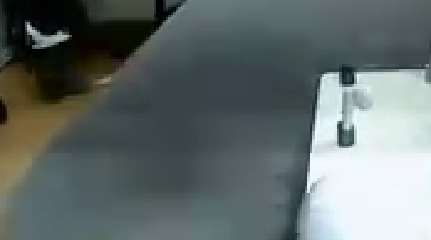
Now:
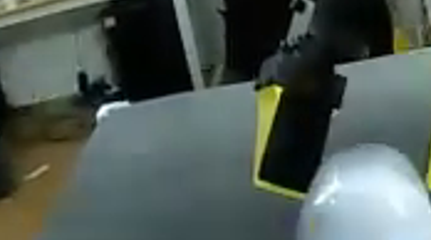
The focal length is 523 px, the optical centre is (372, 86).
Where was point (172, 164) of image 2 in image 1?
[269, 9]
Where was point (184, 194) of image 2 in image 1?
[279, 24]
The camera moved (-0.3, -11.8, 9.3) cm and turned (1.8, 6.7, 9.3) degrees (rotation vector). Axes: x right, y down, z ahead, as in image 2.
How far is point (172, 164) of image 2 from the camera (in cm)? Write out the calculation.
Match in image 1: (269, 9)
Lens distortion: too large to triangulate
Estimated depth ~ 46.3 cm
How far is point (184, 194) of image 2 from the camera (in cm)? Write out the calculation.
Match in image 1: (279, 24)
Lens distortion: too large to triangulate
Estimated depth ~ 41.5 cm
